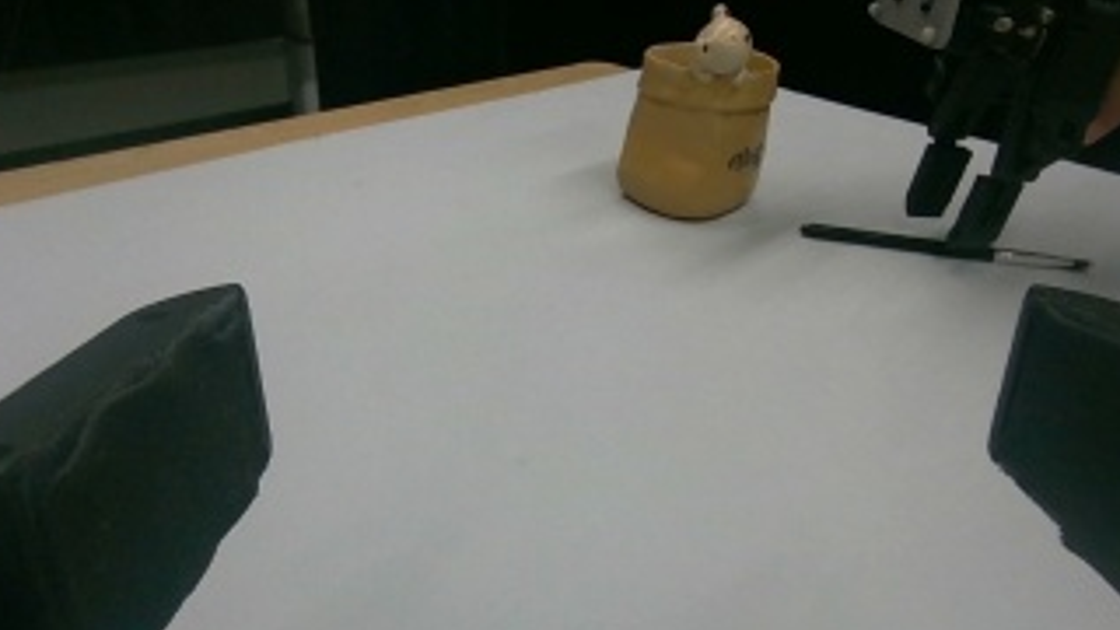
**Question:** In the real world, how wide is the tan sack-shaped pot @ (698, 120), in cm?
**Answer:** about 7.4 cm

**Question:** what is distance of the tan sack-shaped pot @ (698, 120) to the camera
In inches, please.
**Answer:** about 15.4 in

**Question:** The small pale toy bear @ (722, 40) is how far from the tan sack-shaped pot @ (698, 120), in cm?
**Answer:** about 4.2 cm

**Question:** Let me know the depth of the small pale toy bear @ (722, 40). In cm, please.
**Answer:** about 36.2 cm

